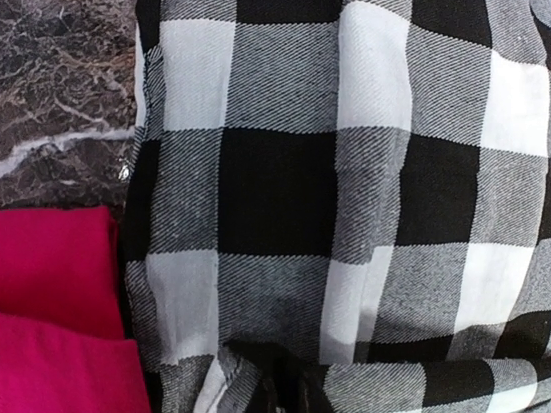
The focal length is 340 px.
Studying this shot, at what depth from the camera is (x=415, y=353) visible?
0.402 feet

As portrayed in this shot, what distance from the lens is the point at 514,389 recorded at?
114 mm

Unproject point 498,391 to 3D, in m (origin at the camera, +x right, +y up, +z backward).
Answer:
(0.096, -0.080, -0.111)

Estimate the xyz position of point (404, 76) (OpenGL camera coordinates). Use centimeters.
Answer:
(4.3, 4.3, -10.3)

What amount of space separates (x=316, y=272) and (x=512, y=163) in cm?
9.3

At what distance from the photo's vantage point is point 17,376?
7.2cm

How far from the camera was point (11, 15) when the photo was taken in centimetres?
10.0

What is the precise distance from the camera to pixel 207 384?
105mm

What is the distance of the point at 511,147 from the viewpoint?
0.12 m

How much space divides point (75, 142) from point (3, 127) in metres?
0.04

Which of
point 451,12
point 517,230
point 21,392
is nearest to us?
point 21,392

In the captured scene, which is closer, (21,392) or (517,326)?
(21,392)

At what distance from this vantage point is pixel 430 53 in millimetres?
106

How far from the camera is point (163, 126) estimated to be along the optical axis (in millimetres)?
103

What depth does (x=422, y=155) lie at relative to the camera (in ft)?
0.37

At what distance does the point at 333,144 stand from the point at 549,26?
0.15 meters

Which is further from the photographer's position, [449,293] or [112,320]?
[449,293]

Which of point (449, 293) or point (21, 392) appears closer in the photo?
point (21, 392)

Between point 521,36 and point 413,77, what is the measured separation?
0.204 feet

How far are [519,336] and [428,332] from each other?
0.215ft

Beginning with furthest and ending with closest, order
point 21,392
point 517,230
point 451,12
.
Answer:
point 517,230, point 451,12, point 21,392

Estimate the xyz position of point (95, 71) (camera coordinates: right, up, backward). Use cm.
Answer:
(-6.7, 5.0, -10.8)

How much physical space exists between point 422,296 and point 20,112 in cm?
17.1
